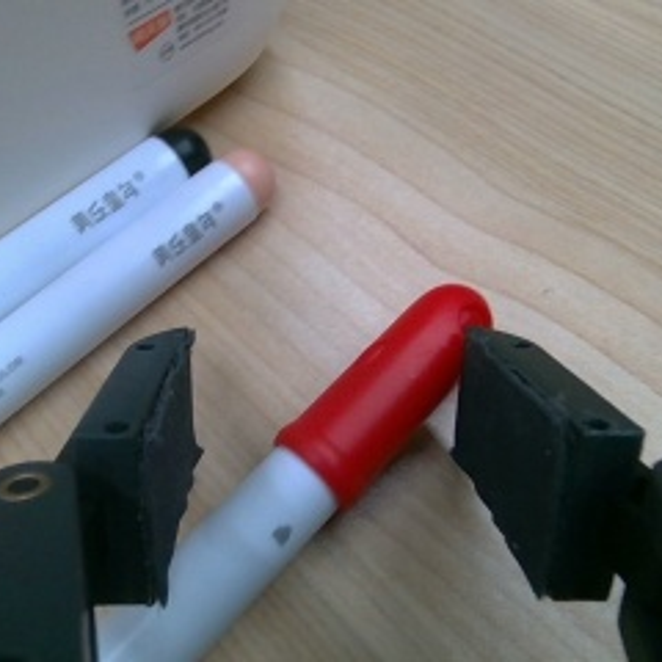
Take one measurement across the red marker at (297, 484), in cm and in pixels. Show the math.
Physical span ≈ 1.4 cm
Endpoints: (271, 459), (330, 517)
Span in pixels = √((330 - 271)² + (517 - 459)²) = 83 px
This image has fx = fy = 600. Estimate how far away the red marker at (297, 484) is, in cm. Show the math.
Distance = focal length × physical span / span in pixels = 600 × 1.4 / 83 = 10.1 cm
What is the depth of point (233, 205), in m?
0.122
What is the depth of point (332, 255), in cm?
13.2
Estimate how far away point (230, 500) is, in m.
0.098
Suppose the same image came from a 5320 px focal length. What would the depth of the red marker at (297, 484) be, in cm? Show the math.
Distance = focal length × physical span / span in pixels = 5320 × 1.4 / 83 = 89.7 cm
